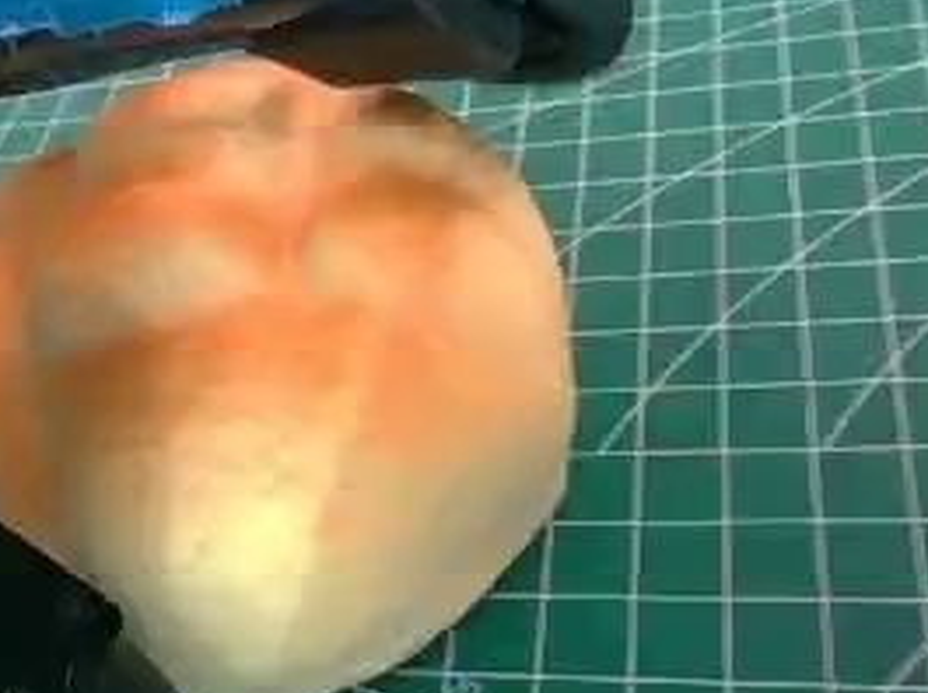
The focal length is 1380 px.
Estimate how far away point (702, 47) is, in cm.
21.4
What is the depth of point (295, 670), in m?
0.135
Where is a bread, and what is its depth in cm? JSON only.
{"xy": [250, 334], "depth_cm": 13.2}
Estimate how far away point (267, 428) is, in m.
0.129
